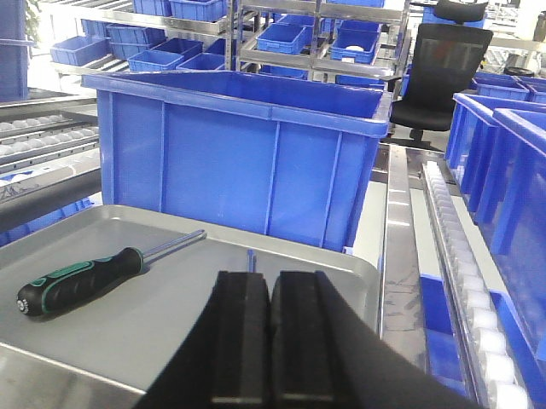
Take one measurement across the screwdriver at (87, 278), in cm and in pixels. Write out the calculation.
Actual size ≈ 19.9 cm
Opposite edges: (18, 305), (206, 234)
Size in the image = sqrt((206 - 18)^2 + (305 - 234)^2) = 201 px
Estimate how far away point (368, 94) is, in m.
0.807
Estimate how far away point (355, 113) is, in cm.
83.1
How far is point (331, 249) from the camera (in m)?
0.457
